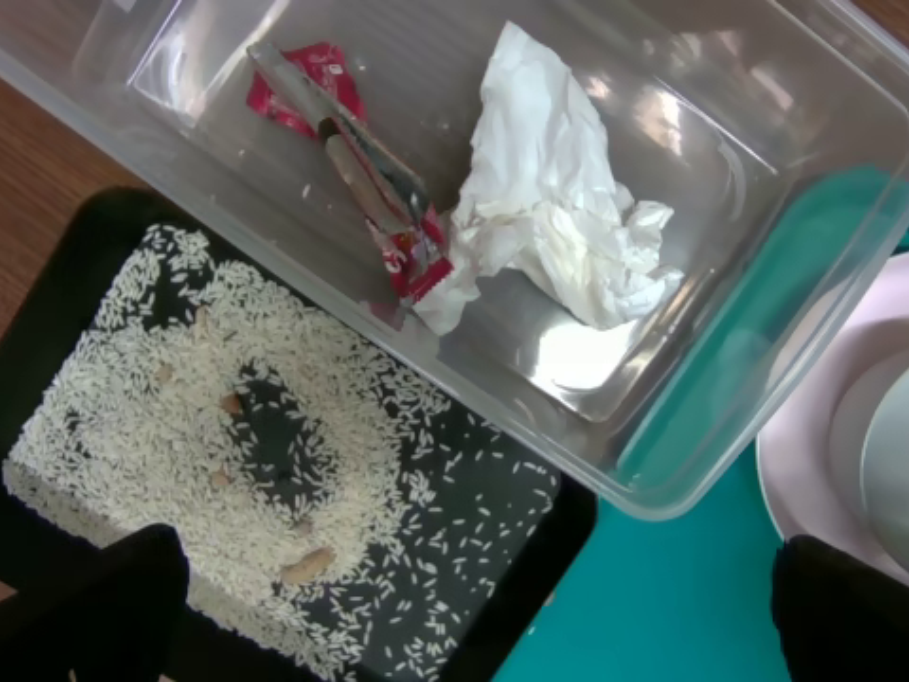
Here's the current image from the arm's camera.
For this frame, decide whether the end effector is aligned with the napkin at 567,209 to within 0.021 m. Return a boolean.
false
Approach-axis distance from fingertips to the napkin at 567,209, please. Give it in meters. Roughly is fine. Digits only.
0.19
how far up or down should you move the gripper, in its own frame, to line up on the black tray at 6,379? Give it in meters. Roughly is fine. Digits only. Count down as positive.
0.07
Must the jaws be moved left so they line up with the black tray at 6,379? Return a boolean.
true
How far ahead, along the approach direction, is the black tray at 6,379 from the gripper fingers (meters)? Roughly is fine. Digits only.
0.19
